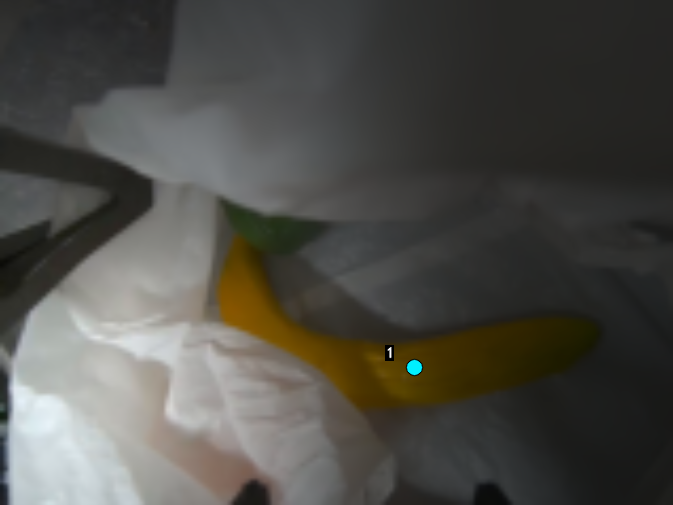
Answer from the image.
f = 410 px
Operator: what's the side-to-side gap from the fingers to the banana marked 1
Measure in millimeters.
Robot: right by 20 mm
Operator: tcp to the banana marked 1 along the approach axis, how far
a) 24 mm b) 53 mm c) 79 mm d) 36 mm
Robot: c) 79 mm
